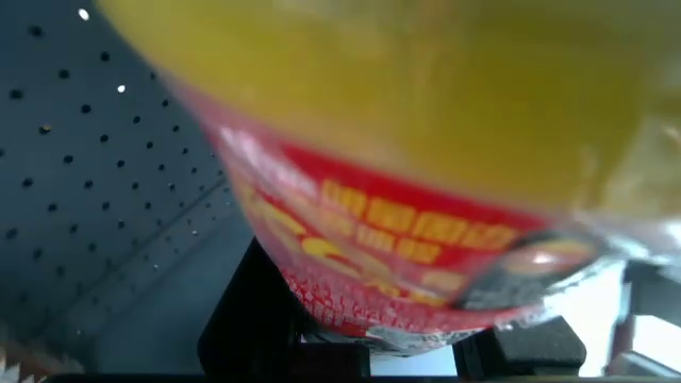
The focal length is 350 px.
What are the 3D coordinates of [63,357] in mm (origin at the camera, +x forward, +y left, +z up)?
(268, 215, -127)

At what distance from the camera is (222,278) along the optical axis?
1.102ft

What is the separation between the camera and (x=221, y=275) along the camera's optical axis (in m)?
0.337

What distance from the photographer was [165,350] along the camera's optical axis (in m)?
0.294

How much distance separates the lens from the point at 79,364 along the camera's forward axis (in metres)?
0.275

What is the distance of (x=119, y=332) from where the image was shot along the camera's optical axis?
29.5cm

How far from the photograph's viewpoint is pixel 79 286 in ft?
0.875

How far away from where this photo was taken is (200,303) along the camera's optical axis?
31.7 centimetres

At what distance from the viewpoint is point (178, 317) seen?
0.307 meters

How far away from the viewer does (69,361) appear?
0.887 ft
